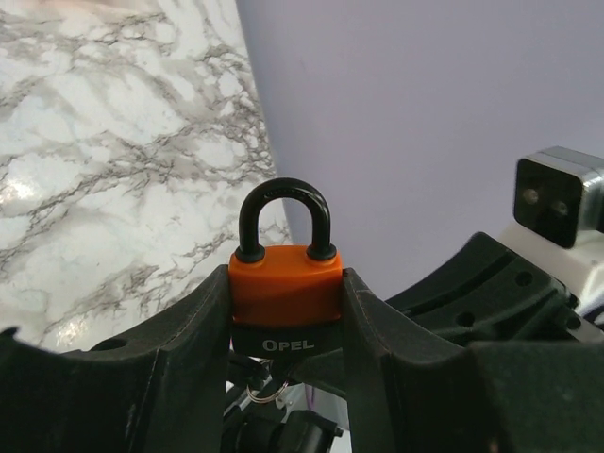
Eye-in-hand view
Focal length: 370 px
Q: Say whether the spot at (178, 432) is located less than 50 millimetres from the camera that shot this. Yes or no?
A: no
Q: Ranking the orange padlock at (285, 293) and the spot at (34, 121) by distance from the camera, which comes out farther? Tell me briefly.
A: The spot at (34, 121), I'd say.
Q: Need the farther of the spot at (299, 27) and the spot at (430, 318) from the camera. Tell me briefly.
A: the spot at (299, 27)
Q: Which object, the spot at (378, 34) or the spot at (268, 263), has more distance to the camera? Tell me briefly.
A: Looks like the spot at (378, 34).
Q: Say the depth of the spot at (359, 63). Give it in millimeters. Tell me briefly.
A: 609 millimetres or so.
Q: Find the distance between the orange padlock at (285, 293) and the spot at (359, 63). Give it in millimeters. Tell me briefly.
A: 571 millimetres or so.
